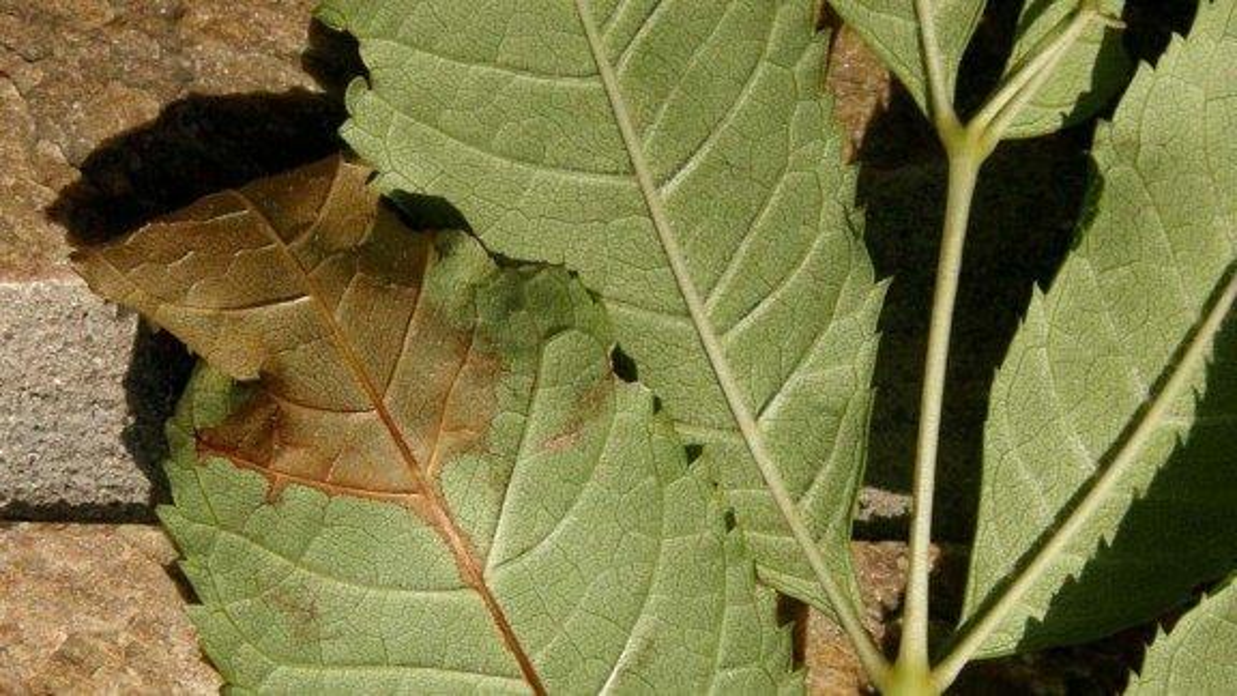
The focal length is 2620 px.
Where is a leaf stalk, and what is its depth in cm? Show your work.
Position in the image: (933, 396)
Opposite edges: (907, 667), (963, 138)
Span in pixels = √((963 − 907)² + (667 − 138)²) = 532 px
Real span ≈ 4.0 cm
Depth = focal length × real span / span in pixels = 2620 × 4.0 / 532 = 19.7 cm
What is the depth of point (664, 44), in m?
0.19
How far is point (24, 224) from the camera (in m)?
0.20
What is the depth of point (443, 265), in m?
0.19
